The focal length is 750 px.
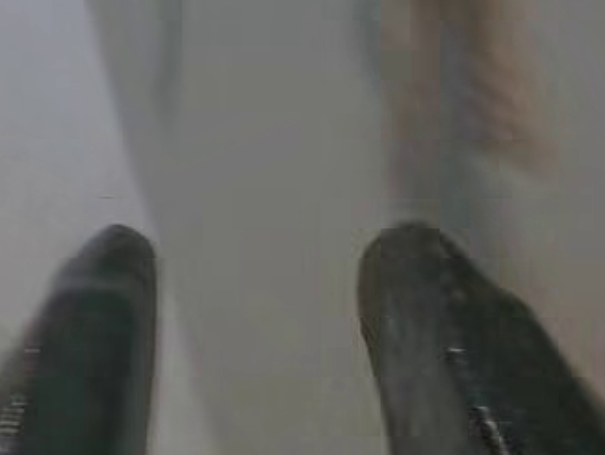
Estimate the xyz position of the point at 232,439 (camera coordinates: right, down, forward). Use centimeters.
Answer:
(-1.9, 5.6, 20.1)

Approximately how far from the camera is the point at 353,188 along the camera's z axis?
0.467 ft

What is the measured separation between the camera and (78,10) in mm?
188

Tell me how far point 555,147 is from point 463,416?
0.057 metres

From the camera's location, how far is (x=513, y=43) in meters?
0.113

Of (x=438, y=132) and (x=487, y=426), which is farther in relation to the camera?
(x=438, y=132)

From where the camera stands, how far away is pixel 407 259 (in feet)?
0.322

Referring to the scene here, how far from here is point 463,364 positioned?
7.2 centimetres

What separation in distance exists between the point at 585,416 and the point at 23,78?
19.7cm

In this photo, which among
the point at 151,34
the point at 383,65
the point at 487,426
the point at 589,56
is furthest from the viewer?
the point at 151,34

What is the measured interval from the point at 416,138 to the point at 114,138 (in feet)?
0.311

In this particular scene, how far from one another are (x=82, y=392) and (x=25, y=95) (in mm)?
180

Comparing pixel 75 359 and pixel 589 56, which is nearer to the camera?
pixel 75 359

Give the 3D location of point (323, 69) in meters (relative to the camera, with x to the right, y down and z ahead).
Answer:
(0.004, -0.028, 0.138)

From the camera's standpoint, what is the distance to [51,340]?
7.0cm

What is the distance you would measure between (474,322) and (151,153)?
124 millimetres

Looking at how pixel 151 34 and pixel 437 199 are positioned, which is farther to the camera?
pixel 151 34

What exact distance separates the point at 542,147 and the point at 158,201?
0.103 m

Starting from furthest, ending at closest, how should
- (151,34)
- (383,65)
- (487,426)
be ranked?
(151,34) > (383,65) > (487,426)

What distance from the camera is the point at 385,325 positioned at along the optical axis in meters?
0.091

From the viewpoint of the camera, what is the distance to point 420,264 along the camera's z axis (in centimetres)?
9.4

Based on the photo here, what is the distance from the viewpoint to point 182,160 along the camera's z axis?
176mm

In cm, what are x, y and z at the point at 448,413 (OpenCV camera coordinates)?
(1.3, 1.7, 7.1)
